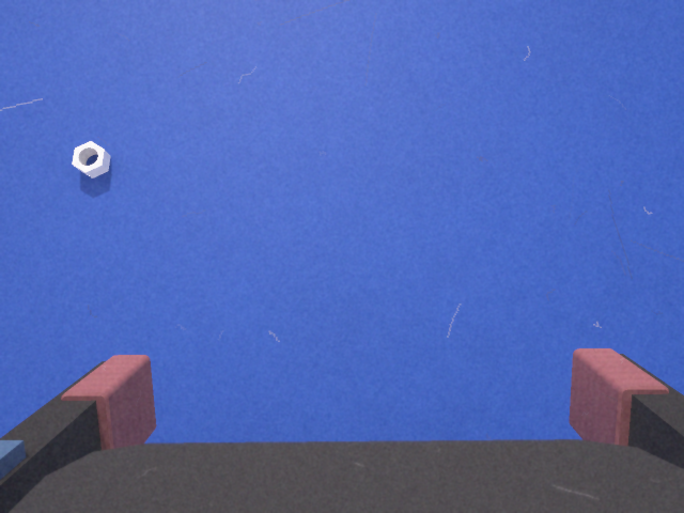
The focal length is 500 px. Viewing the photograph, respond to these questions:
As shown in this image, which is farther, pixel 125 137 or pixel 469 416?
pixel 125 137

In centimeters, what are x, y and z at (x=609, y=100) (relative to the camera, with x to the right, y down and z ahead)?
(9.3, -5.4, 17.5)

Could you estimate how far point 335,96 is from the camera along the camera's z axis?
17.5 cm

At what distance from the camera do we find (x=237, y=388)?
0.151m

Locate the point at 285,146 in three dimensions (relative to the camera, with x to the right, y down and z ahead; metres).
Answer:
(-0.019, -0.037, 0.170)

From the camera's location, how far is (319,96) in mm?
175

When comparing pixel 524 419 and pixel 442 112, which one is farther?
pixel 442 112

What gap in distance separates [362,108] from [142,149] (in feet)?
0.249

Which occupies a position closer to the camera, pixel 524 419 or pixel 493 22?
pixel 524 419

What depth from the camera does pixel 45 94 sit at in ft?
0.570

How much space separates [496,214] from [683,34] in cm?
10.0

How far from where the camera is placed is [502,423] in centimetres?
14.9

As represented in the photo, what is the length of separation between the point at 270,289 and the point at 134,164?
63 millimetres

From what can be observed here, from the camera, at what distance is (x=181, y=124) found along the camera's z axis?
0.563 feet

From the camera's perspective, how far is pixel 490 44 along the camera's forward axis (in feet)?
0.591

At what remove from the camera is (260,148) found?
0.170 m

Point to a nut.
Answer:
(88, 152)

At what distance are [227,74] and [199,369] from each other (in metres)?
0.101
